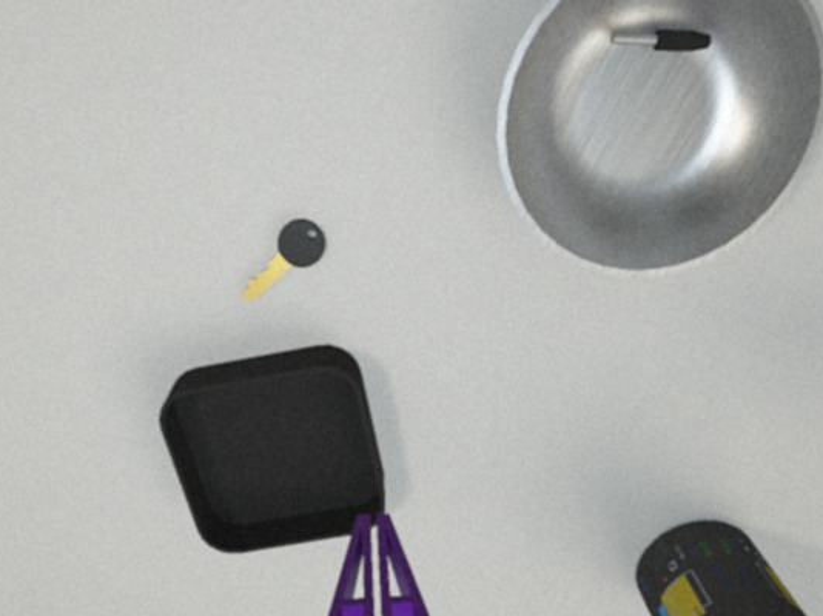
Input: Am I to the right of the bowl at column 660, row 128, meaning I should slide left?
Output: no
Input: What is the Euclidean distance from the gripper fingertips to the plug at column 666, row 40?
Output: Distance is 25.1 centimeters.
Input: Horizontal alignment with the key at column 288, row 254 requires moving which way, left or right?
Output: Left, judging by the image.
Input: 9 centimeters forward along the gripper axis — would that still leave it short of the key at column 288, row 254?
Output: yes
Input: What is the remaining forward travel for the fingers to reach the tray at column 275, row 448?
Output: That'd be 21.9 centimeters.
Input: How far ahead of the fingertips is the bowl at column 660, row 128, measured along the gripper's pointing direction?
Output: I'd say 21.6 centimeters.
